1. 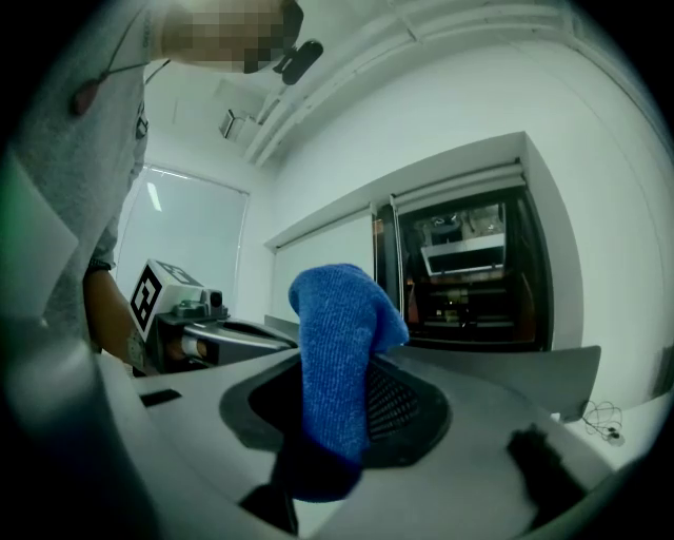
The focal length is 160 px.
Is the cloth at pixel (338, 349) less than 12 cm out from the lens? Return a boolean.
True
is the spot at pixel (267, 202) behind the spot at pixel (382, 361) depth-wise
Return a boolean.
True
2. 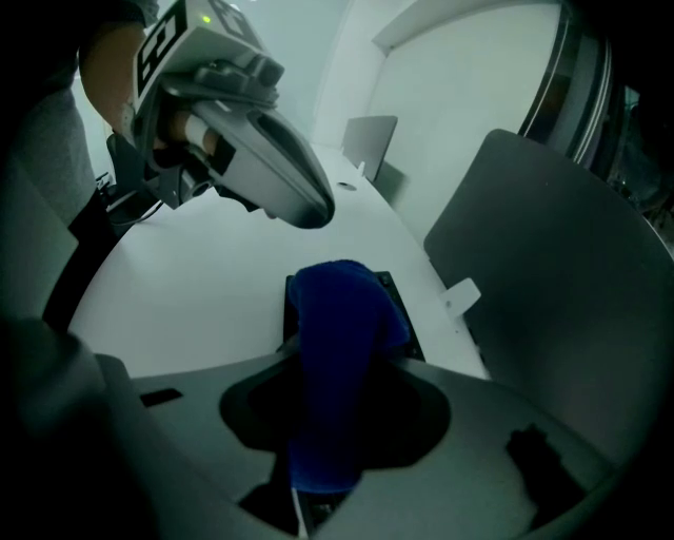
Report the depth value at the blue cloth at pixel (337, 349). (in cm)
Around 7.5 cm.
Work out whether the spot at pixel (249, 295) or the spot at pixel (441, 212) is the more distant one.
The farther one is the spot at pixel (441, 212).
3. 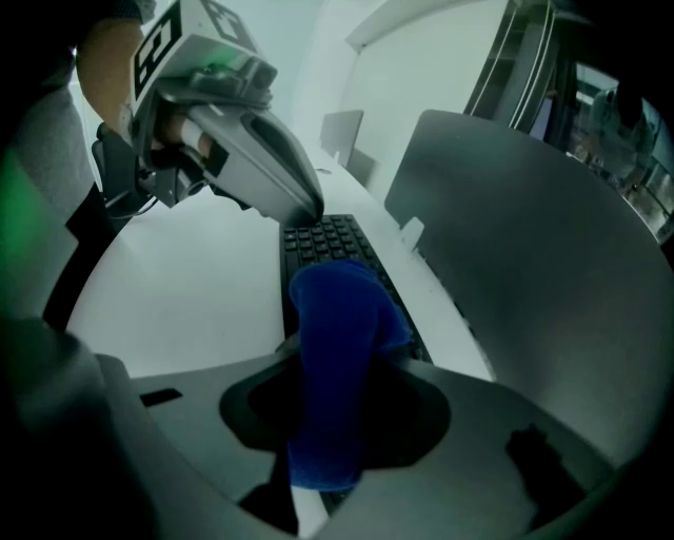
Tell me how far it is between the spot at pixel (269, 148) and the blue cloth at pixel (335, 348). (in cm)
Roughly 12.4 cm.
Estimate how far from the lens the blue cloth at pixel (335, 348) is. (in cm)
The blue cloth at pixel (335, 348) sits about 7.5 cm away.
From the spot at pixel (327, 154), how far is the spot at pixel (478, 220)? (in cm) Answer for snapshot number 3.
Somewhere around 89.5 cm.
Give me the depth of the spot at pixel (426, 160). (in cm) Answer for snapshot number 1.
The depth is 56.1 cm.
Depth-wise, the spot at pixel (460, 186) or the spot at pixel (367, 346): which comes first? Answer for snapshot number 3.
It looks like the spot at pixel (367, 346) is nearer.
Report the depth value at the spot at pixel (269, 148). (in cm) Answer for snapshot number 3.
It's about 8.2 cm away.
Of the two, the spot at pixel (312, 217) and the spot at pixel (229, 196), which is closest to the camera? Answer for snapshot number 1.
The spot at pixel (312, 217), I think.
